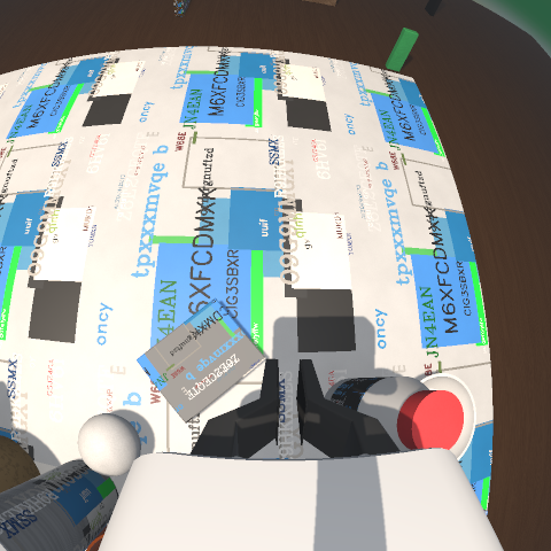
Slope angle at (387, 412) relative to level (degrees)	67
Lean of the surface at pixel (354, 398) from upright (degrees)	0
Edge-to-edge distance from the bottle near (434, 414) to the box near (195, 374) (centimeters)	5.2
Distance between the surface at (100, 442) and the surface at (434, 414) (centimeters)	17.8
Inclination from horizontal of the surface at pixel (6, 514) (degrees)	90
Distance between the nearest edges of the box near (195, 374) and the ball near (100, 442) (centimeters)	3.0
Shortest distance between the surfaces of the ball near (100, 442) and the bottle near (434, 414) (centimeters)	12.6
